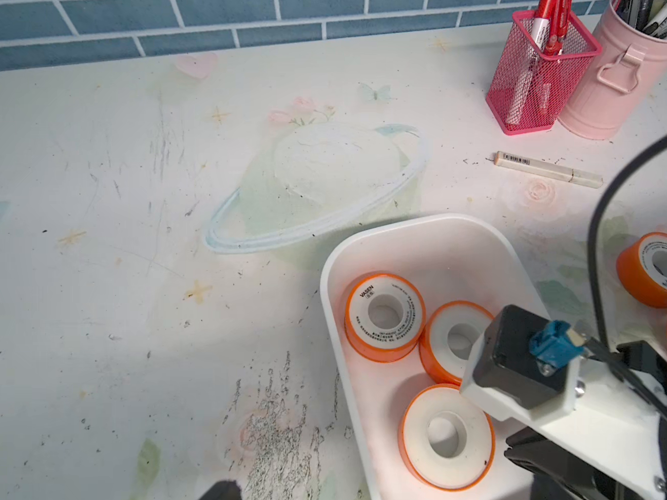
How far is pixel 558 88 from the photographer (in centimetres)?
38.7

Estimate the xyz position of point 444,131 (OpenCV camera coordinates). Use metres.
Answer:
(0.143, -0.138, 0.436)

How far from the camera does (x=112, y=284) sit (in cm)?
35.2

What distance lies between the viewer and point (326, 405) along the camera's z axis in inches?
11.21

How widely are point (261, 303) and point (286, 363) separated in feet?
0.198

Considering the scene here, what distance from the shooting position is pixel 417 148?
42.3cm

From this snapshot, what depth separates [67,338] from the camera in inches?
12.92

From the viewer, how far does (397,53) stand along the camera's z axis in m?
0.516

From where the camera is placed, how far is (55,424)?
0.293 m

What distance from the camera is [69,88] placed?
0.487m

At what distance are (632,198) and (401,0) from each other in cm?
41.0

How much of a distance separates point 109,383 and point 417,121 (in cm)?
41.1

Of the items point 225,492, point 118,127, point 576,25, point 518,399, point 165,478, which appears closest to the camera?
point 225,492

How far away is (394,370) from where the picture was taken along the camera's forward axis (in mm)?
293

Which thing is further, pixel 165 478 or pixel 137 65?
pixel 137 65

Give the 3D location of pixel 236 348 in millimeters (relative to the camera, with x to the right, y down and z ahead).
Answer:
(-83, 83, 313)

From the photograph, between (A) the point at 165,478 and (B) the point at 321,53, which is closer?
(A) the point at 165,478

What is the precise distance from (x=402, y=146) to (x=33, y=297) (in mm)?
392

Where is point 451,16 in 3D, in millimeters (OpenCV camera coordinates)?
(190, -341, 558)

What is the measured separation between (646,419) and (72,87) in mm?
623

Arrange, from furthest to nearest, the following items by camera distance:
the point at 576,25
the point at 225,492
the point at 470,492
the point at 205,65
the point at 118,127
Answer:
the point at 205,65, the point at 118,127, the point at 576,25, the point at 470,492, the point at 225,492

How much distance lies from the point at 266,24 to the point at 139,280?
37.9 centimetres

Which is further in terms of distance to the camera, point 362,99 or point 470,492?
point 362,99
